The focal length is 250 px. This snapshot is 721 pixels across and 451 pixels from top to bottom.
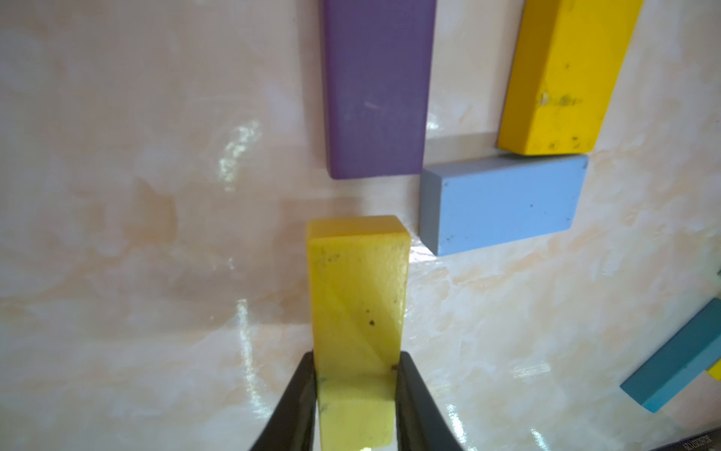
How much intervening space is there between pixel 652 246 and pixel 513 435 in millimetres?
154

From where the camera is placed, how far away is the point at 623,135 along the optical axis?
0.110m

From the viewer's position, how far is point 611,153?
0.368ft

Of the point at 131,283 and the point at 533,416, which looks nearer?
the point at 131,283

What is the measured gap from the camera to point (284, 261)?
0.096 metres

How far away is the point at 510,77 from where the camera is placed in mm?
89

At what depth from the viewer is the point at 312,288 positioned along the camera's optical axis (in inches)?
2.80

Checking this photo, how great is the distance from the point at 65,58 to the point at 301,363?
0.102 metres

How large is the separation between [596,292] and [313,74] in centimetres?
18.8

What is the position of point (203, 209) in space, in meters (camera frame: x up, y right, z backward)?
(0.004, -0.050, -0.083)

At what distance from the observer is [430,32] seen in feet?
0.213

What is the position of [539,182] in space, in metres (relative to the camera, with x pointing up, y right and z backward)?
(0.013, 0.065, -0.090)

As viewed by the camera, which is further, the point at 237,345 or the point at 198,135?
the point at 237,345

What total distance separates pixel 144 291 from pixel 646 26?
20.4 cm

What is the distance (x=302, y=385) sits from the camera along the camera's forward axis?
76 mm

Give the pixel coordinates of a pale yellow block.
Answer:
(356, 281)

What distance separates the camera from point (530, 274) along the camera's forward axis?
0.129 m

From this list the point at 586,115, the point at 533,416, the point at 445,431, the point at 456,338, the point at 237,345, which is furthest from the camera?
the point at 533,416
